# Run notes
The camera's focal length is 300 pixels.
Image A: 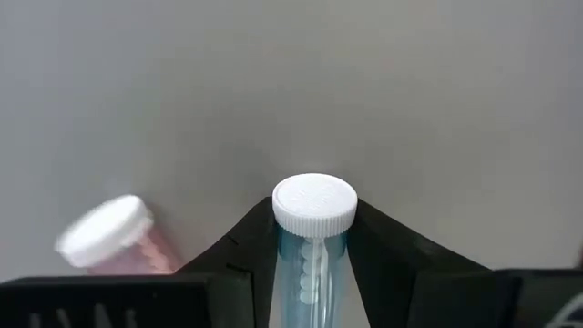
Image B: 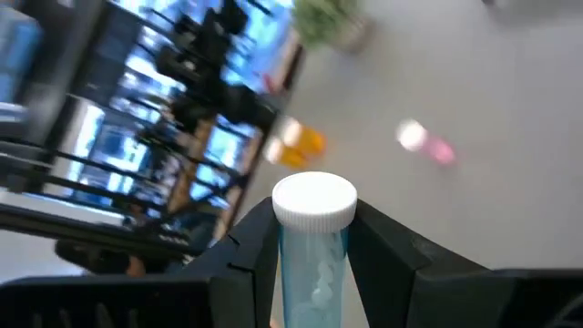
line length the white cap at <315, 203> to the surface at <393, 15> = 52 cm.
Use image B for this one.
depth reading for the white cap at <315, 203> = 9 cm.
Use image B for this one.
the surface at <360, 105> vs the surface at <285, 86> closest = The surface at <360, 105>.
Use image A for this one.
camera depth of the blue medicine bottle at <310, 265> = 10 cm.
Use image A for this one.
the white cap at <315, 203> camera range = 9 cm.
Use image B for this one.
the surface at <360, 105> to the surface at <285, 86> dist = 34 cm.
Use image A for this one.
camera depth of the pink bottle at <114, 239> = 9 cm.
